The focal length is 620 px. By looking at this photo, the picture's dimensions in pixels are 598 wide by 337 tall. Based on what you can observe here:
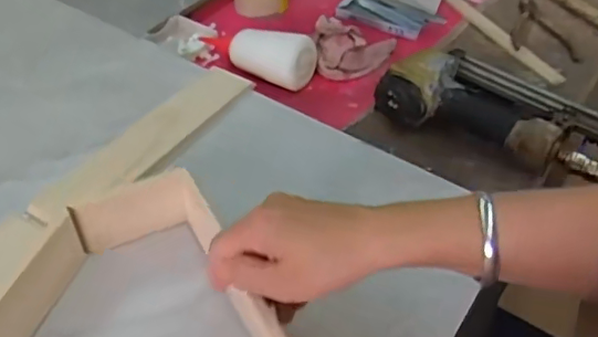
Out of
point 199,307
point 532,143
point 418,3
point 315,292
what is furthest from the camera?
point 418,3

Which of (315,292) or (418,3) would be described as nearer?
(315,292)

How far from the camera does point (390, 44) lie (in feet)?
2.612

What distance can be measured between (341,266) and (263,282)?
0.052m

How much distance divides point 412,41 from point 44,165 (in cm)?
48.5

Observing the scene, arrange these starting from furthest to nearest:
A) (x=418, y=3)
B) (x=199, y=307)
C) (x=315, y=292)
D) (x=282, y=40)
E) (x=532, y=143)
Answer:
(x=418, y=3) > (x=282, y=40) > (x=532, y=143) > (x=199, y=307) > (x=315, y=292)

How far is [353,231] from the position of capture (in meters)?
0.399

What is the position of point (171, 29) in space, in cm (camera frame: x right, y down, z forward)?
(-17.2, -18.9, 84.0)

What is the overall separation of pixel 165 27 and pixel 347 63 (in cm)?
26.1

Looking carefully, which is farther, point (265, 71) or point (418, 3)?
point (418, 3)

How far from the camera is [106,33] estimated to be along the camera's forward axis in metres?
0.767

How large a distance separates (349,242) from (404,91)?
0.988 ft

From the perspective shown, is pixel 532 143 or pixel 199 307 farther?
pixel 532 143

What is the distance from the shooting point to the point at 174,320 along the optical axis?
497 millimetres

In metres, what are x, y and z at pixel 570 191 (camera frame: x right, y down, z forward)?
(0.176, 0.015, 0.392)

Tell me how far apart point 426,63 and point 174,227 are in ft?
1.070

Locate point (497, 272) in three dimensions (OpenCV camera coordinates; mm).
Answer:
(128, 67, 393)

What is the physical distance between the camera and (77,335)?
48.4 cm

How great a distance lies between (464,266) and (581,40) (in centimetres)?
57.1

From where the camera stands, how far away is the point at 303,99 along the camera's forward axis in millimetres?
735

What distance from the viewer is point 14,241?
1.763 feet

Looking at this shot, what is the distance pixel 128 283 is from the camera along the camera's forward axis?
51.8cm

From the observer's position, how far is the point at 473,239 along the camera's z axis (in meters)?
0.394
